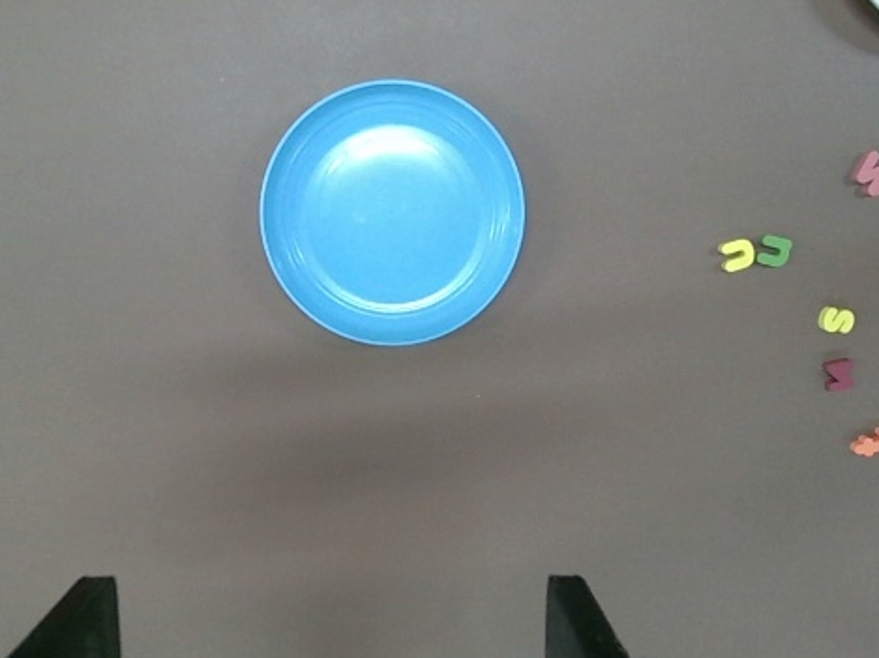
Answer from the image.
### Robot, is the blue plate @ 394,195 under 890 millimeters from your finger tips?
yes

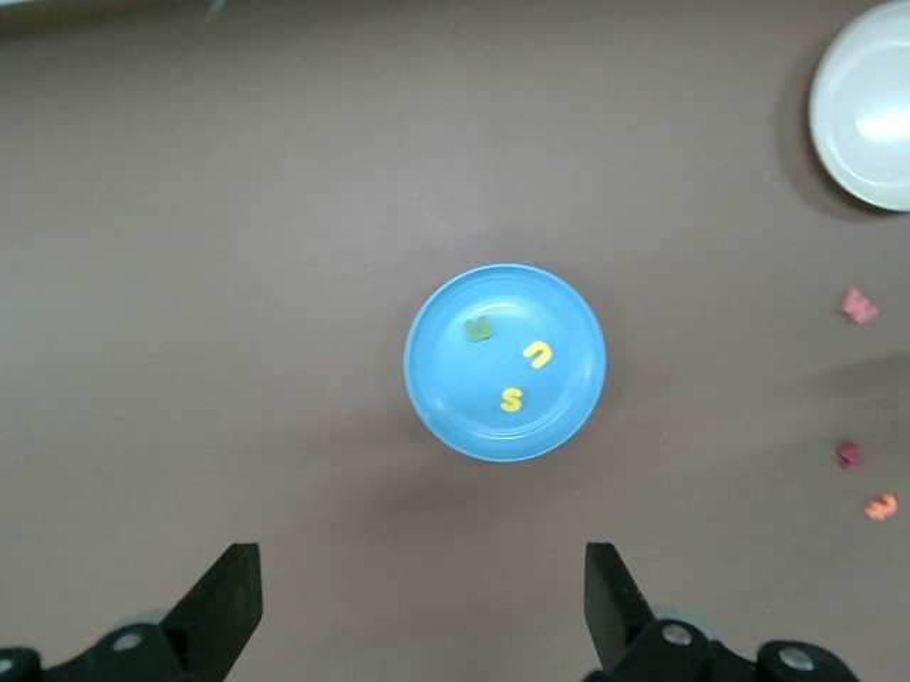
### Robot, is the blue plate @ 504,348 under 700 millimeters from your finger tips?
yes

